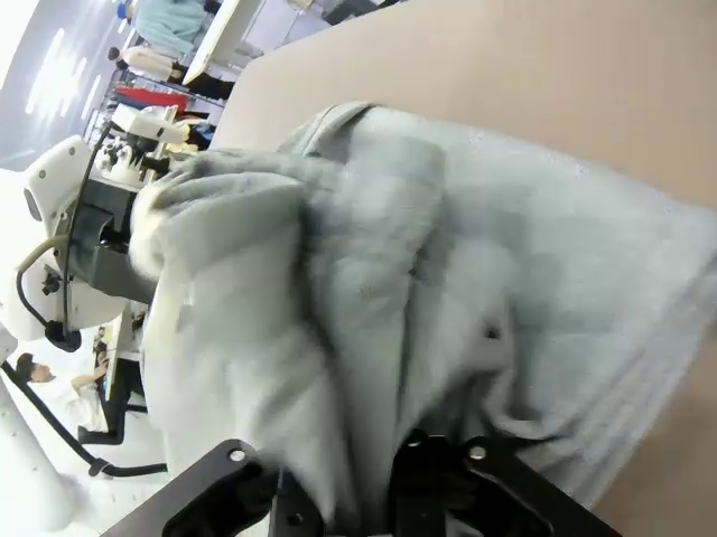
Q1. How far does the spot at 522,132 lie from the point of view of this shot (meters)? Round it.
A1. Around 0.16 meters.

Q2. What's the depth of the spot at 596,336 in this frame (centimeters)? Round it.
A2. Around 12 centimeters.

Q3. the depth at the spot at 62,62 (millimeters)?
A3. Around 3613 millimeters.

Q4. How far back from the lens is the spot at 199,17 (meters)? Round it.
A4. Around 2.91 meters.

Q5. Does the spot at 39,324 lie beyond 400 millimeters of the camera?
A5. No.

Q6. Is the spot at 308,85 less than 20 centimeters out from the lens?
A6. No.

